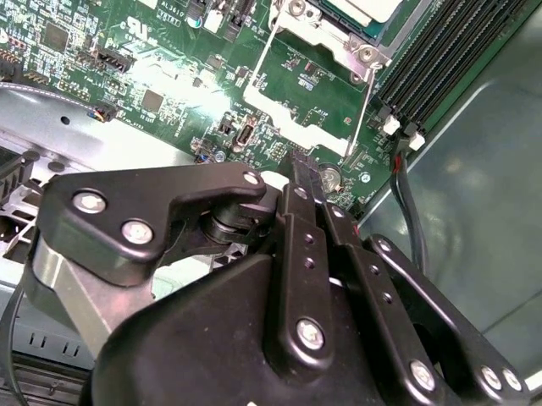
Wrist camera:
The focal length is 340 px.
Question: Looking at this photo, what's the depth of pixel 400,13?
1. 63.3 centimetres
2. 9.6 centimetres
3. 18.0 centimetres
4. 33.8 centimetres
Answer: 3

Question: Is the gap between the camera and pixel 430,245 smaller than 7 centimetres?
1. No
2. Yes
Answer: 1

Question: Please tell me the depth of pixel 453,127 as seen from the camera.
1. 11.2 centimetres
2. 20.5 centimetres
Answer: 2

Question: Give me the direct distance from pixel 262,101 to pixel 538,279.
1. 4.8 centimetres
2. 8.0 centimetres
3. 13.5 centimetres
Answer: 3

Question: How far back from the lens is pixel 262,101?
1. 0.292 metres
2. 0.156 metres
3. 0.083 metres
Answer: 2

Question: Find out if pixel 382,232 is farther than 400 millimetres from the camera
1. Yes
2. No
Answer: 2

